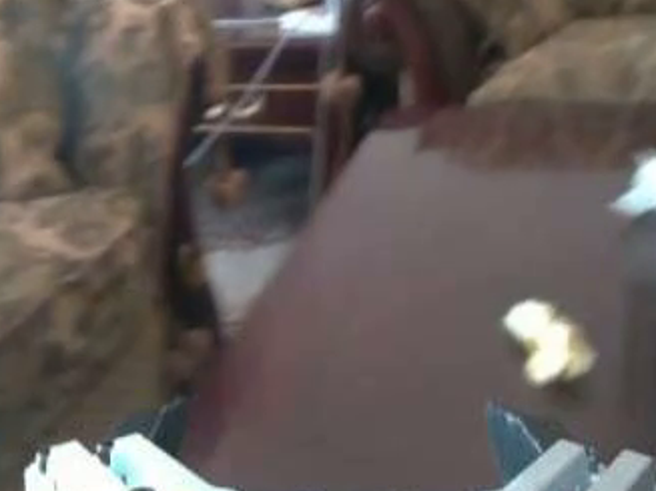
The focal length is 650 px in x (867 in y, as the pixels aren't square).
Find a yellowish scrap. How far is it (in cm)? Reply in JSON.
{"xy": [546, 341], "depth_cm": 48.3}
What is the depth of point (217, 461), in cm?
42.3
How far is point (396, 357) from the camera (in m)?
0.499
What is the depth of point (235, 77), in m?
1.739
